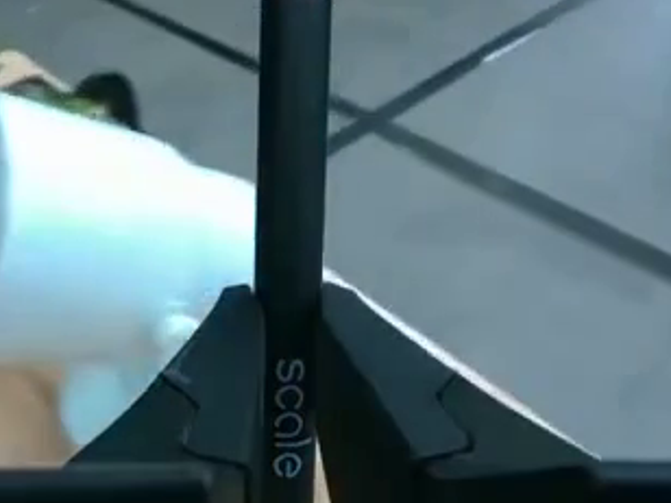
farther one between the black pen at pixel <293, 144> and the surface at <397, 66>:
surface at <397, 66>
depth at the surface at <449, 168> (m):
1.92
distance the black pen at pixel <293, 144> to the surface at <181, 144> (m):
2.00
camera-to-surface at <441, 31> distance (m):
2.46
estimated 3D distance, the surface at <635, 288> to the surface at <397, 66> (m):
1.06
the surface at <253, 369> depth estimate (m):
0.08
